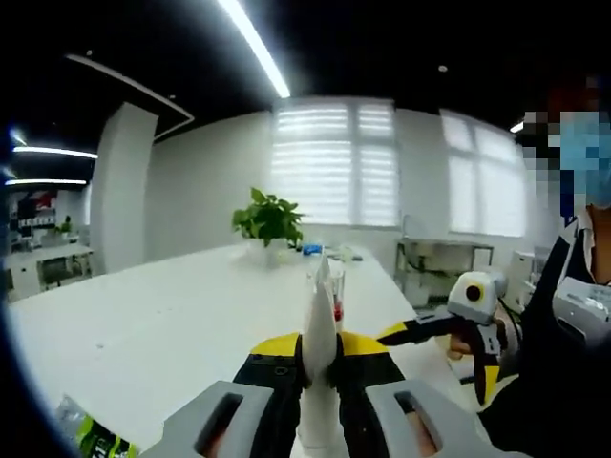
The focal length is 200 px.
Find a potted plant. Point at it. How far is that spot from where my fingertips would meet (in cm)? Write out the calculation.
Where the fingertips would meet: pixel (311, 319), depth ≈ 12.4 cm
Potted plant: pixel (270, 221), depth ≈ 91.5 cm
Ahead = object depth - fingertip depth = 91.5 - 12.4 = 79.1 cm
Right of the fingertips ≈ -20.2 cm
Down from the fingertips ≈ -14.1 cm
Distance = √(ahead² + right² + down²) = √(79.1² + (-20.2)² + (-14.1)²) = 82.8 cm
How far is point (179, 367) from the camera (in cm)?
21.2
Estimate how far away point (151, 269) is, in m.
0.699
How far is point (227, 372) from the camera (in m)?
0.232
